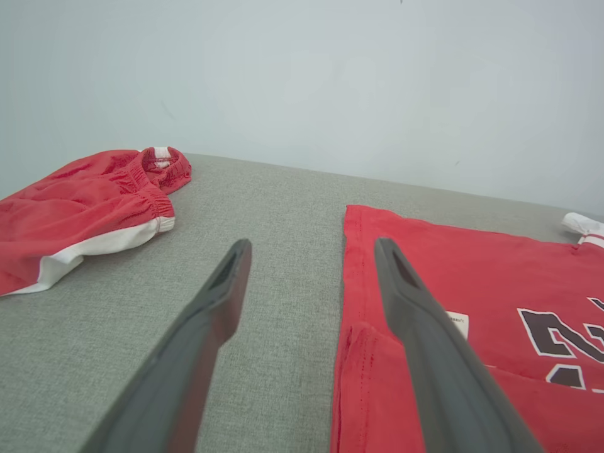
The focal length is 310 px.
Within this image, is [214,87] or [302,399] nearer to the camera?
[302,399]

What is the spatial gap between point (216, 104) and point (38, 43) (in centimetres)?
35.3

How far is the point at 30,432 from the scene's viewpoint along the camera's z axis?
6.11 inches

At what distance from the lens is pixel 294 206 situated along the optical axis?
0.353m

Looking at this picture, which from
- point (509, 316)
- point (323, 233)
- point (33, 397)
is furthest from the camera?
point (323, 233)

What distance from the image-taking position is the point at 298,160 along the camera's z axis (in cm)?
63.8

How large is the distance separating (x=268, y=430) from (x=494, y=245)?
28.7 centimetres

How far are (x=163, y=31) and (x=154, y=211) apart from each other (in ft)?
1.477

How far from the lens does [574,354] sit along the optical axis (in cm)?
21.3

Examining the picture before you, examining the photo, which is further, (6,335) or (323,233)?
(323,233)

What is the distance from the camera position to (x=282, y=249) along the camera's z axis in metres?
0.285

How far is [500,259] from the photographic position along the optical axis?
0.980 feet

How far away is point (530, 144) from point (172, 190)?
2.135ft

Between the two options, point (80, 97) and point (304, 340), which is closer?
point (304, 340)

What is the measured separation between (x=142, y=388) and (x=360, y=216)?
284 mm

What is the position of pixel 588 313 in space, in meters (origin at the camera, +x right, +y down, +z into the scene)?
(0.254, 0.077, 0.250)

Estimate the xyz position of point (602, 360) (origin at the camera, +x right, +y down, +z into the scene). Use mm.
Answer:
(230, 102, 211)

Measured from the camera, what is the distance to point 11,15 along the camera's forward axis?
54.7 cm

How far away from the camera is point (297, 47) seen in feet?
1.772

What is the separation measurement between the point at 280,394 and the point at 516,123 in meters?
0.644

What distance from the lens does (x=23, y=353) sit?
0.189 metres

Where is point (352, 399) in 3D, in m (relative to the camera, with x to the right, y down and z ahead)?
(0.030, 0.102, 0.173)

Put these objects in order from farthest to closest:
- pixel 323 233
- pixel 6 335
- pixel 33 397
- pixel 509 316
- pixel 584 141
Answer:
pixel 584 141 > pixel 323 233 > pixel 509 316 > pixel 6 335 > pixel 33 397
